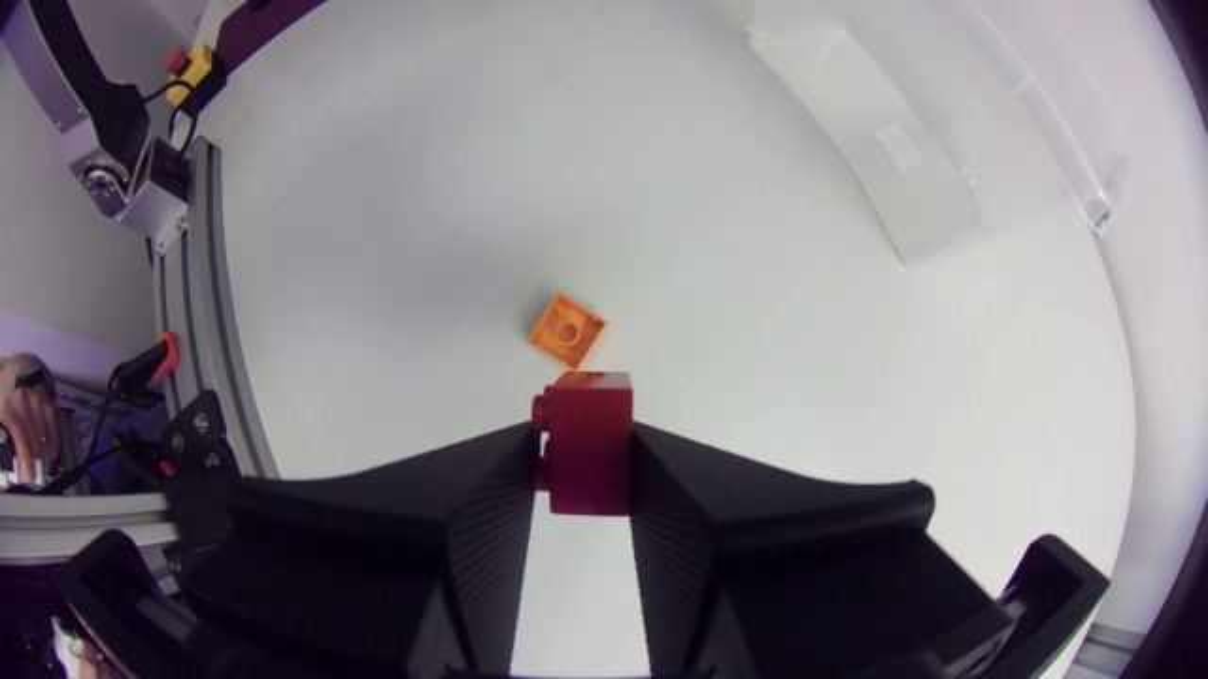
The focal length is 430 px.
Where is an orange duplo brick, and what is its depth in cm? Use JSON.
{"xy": [569, 329], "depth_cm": 22.9}
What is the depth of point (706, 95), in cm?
27.8
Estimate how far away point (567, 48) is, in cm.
29.5
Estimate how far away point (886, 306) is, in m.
0.239
